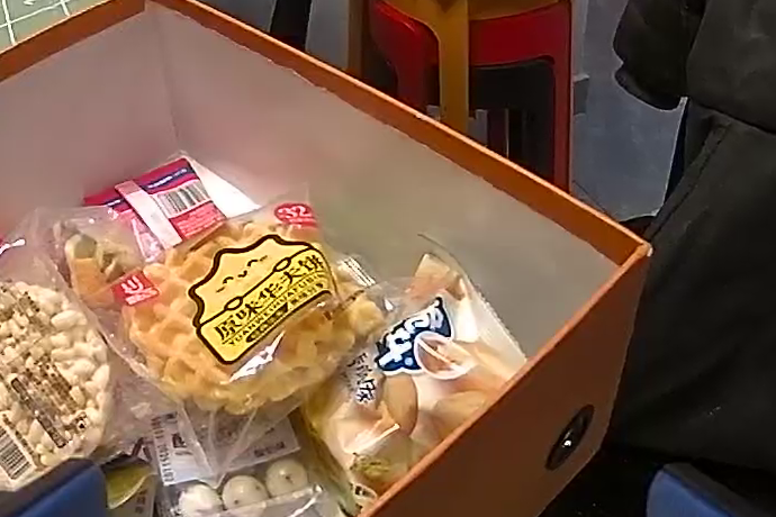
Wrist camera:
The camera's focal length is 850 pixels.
Q: Imagine arms parked at each side of the frame. Which arm, left or right, would need to stretch more to reach the waffle pack?
A: right
Q: If this photo were mirrored left to right, would the waffle pack end up on the right half?
A: yes
